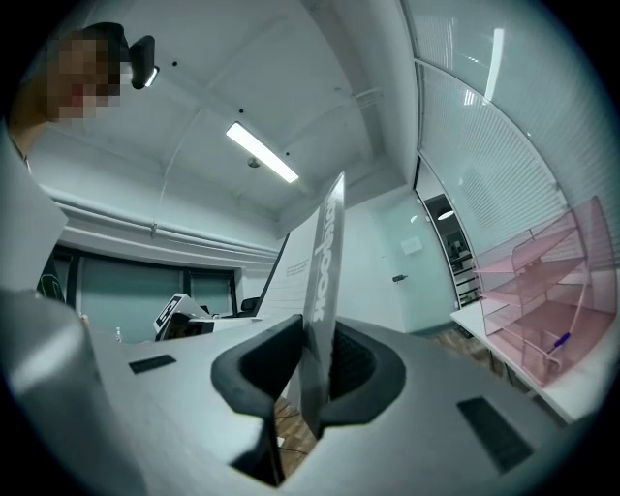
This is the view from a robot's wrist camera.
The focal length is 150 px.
<question>How far does the camera sit from pixel <378, 273> (m)? Number only.</question>
<answer>2.20</answer>
<question>Calculate the distance from pixel <443, 224> to pixel <253, 113>. Use m. Number only.</question>
<answer>3.92</answer>
<question>Can you measure pixel <385, 303> to pixel <427, 271> (m)? Number only.</question>
<answer>0.81</answer>
<question>Need depth of pixel <387, 290> from the camera. Use m. Number only.</question>
<answer>2.07</answer>
<question>From where this photo was taken, how far away is pixel <385, 303> (m)? Number only.</question>
<answer>2.05</answer>
<question>What's the difference between how far pixel <443, 224> is and how far pixel <199, 236> is from the camera (m)? Number only.</question>
<answer>0.73</answer>
